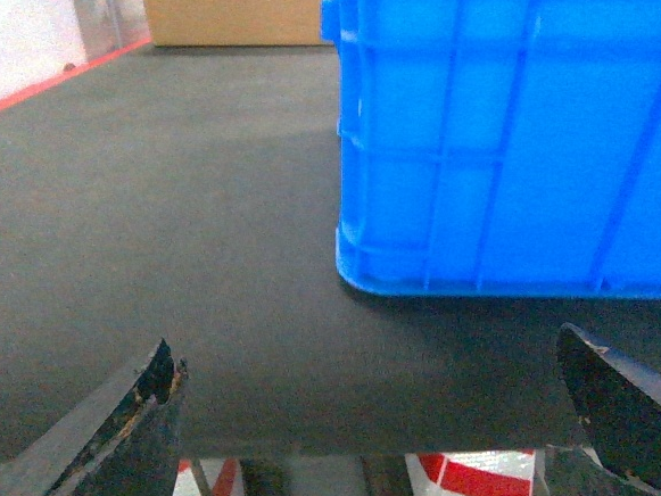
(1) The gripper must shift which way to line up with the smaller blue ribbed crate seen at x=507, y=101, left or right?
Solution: Right, no doubt.
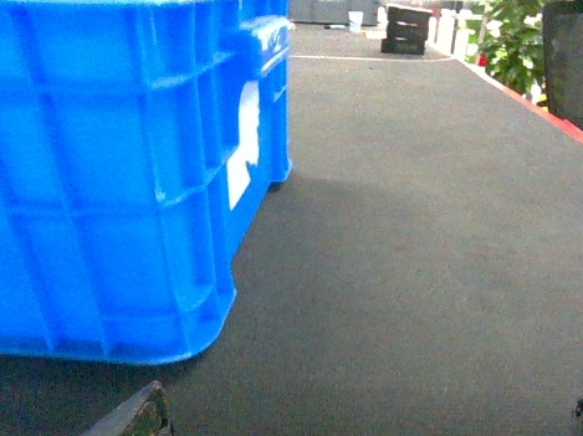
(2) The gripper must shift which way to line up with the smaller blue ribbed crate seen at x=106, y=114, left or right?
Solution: Left, no doubt.
